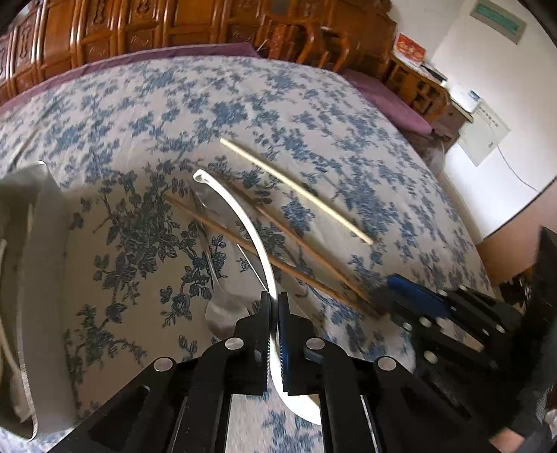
Estimate depth: the white ceramic soup spoon @ <236, 208>. [millimeters] Answer: Around 161 millimeters.
Find the distance between the spot at <376, 184> and the camera. [millimeters] Answer: I'd estimate 278 millimeters.
Depth of the spot at <220, 355> from the viewer, in millimeters? Answer: It's about 70 millimeters away.
What's the camera depth reading for the spot at <288, 179>, in millimeters? Answer: I'd estimate 231 millimeters.
The spot at <396, 222>: how much farther than the spot at <216, 267>, in millimeters? Answer: 85 millimeters behind.
The spot at <401, 73> — depth, in millimeters? Answer: Its depth is about 1001 millimeters.
What's the depth to the spot at <98, 124>, in millimeters? Answer: Maybe 215 millimeters.
Now find how far the spot at <396, 222> is from the spot at <288, 179>. [millimeters] Answer: Just about 139 millimeters.
